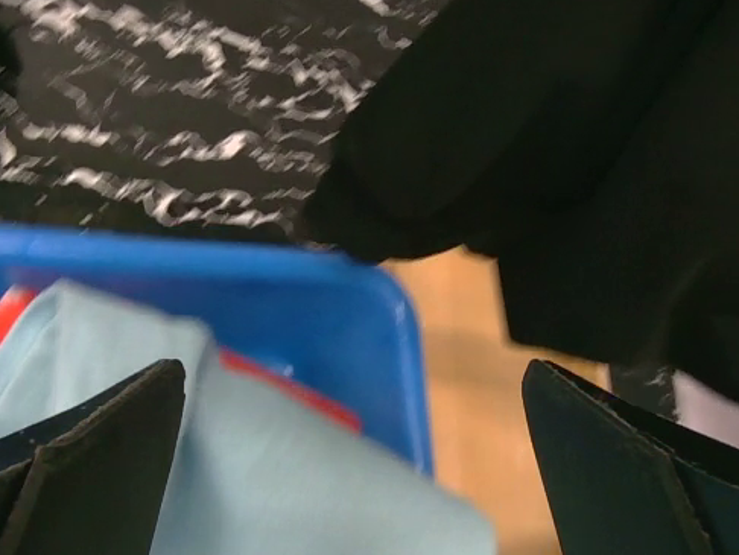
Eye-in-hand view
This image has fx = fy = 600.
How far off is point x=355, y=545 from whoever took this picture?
24.1 cm

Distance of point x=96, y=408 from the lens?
10.7 cm

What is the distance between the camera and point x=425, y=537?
25.7 cm

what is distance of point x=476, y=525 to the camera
27.9 cm

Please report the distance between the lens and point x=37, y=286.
28.8 cm

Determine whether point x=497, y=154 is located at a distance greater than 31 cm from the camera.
nope

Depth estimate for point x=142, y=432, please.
11.9 cm

